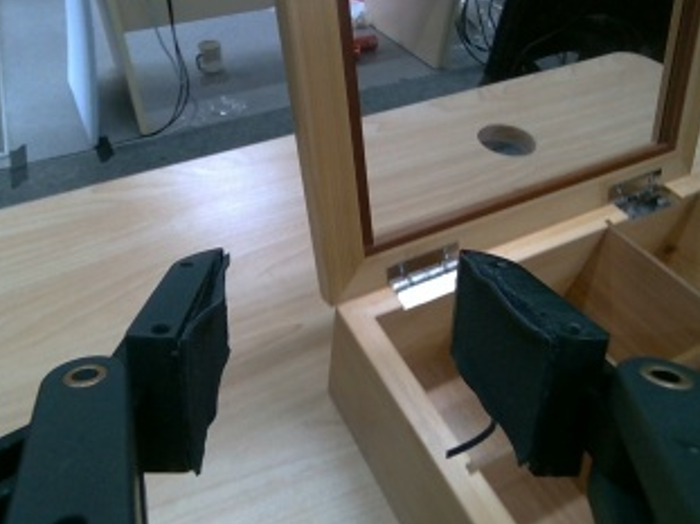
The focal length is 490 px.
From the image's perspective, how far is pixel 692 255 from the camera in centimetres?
29.8

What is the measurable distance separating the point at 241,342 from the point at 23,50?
2.311 metres

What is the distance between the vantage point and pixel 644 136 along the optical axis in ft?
0.955

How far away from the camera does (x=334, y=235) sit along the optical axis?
0.650ft

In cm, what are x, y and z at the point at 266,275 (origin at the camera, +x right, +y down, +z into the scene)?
(-5.5, 0.9, 31.4)

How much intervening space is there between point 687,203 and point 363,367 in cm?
21.0

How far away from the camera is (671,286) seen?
23.9cm

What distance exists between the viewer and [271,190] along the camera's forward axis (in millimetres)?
375

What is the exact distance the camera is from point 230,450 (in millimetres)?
235

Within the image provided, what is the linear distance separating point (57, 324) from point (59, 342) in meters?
0.014

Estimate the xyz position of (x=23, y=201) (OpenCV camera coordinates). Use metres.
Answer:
(-0.932, -0.174, 1.301)

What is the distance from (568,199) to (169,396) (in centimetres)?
23.5

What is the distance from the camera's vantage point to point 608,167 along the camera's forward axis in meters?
0.263

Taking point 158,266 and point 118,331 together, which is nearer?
point 118,331

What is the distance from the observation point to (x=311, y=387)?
0.862 ft

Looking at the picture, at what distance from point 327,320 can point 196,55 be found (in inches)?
78.30

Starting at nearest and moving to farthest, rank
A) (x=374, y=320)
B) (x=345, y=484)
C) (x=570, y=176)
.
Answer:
(x=374, y=320)
(x=345, y=484)
(x=570, y=176)

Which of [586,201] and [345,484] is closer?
[345,484]

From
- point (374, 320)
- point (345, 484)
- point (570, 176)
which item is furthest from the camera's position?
point (570, 176)

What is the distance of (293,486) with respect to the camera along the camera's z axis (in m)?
0.227

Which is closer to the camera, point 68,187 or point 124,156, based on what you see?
point 68,187

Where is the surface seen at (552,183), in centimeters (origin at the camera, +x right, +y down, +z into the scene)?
(9.8, -3.9, 25.0)

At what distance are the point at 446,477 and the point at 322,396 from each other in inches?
4.18
